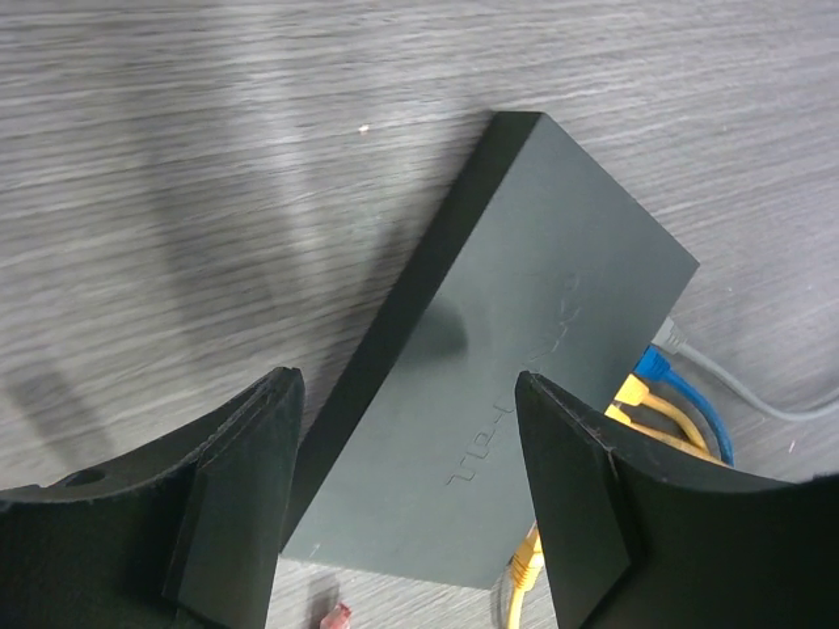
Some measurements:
| gripper lateral delta to the yellow plug at column 528, row 560 | Right 54mm. |
| side shift to align with the red plug at column 338, row 609 | Left 31mm. |
